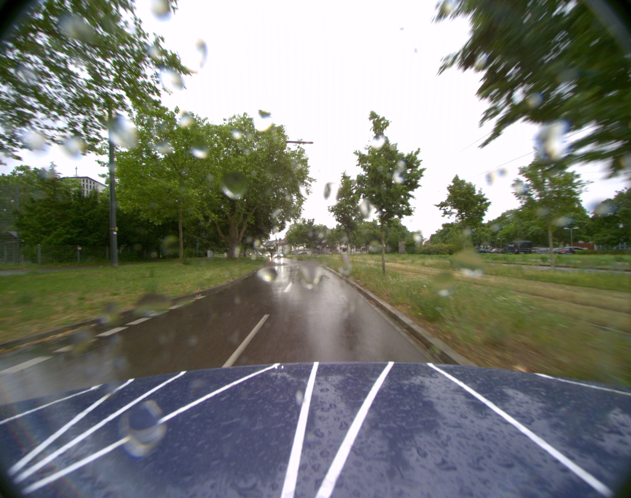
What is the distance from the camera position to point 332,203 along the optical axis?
52.2ft

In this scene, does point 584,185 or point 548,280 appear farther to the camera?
point 548,280

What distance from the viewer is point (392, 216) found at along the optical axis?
8764 millimetres

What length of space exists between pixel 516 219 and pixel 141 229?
102 feet

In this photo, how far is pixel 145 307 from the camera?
677 cm

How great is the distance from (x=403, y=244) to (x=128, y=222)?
45.9 meters

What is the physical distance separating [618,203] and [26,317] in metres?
54.1

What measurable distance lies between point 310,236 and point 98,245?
24991 millimetres

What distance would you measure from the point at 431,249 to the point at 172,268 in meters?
38.2

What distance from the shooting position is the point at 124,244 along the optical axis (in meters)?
21.0

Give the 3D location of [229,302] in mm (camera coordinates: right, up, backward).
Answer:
(-3092, -1791, -7826)

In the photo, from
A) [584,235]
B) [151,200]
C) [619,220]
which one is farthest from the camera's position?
[584,235]

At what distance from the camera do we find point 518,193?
12942 millimetres

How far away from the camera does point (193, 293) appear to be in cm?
895

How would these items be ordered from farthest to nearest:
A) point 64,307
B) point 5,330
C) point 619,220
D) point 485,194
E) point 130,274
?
1. point 619,220
2. point 485,194
3. point 130,274
4. point 64,307
5. point 5,330

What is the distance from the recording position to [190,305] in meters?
7.49

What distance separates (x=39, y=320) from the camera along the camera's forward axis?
5.19 metres

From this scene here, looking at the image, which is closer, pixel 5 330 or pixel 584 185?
pixel 584 185

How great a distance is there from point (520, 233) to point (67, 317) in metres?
76.2

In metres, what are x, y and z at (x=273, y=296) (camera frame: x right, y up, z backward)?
(-1.60, -1.70, -8.32)

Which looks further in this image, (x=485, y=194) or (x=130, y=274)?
(x=485, y=194)

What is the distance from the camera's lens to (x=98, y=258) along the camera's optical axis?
728 inches

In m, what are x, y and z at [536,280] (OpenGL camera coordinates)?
(10.22, -1.33, -10.28)
